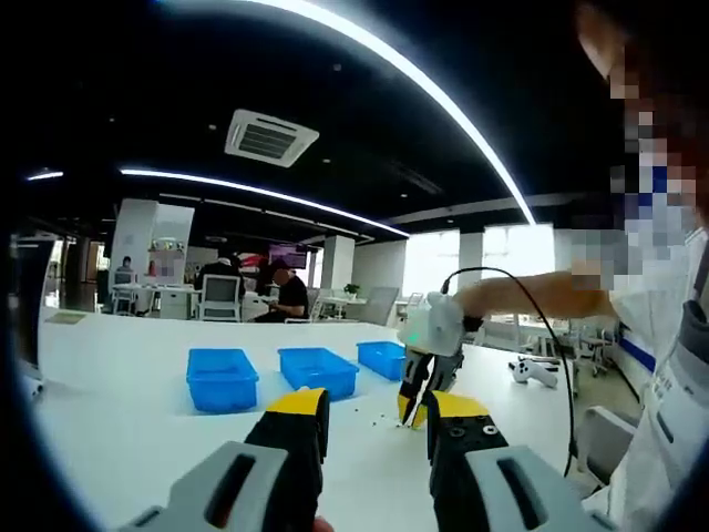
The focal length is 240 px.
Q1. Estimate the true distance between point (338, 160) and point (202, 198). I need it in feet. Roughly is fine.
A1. 10 ft.

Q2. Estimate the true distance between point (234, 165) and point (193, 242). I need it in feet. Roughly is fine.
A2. 9 ft.

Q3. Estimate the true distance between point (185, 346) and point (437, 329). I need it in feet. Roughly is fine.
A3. 2 ft.

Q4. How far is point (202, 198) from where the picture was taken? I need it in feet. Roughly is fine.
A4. 12 ft.

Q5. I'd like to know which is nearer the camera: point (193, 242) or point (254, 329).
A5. Point (254, 329).

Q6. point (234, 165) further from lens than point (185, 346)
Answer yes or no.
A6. Yes.

